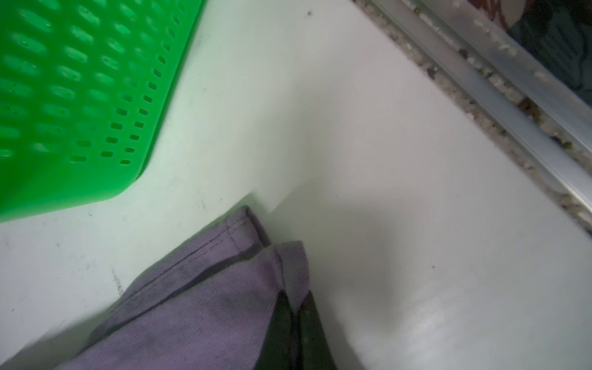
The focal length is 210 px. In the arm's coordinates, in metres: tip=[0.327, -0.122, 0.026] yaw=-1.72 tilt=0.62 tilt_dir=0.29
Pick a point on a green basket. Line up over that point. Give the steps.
Green basket: at (91, 57)
Spot straight below the gripper: (303, 288)
Error right in the image: about -0.077 m
Error up in the image: about 0.097 m
Image right, in the arm's axes = (cos(yaw), sin(yaw)) = (cos(-1.72), sin(-1.72)) = (-0.149, -0.989)
Image up, in the arm's axes = (-sin(yaw), cos(yaw)) = (0.989, -0.149)
Move = error right * image right + error up * image up = -0.077 * (-0.149, -0.989) + 0.097 * (0.989, -0.149) = (0.107, 0.062) m
Goal = tip + move = (0.327, -0.122) + (0.107, 0.062) = (0.434, -0.060) m
Length of the move = sqrt(0.107^2 + 0.062^2) = 0.124 m
Already lined up (within 0.02 m)? 0.124 >= 0.02, so no
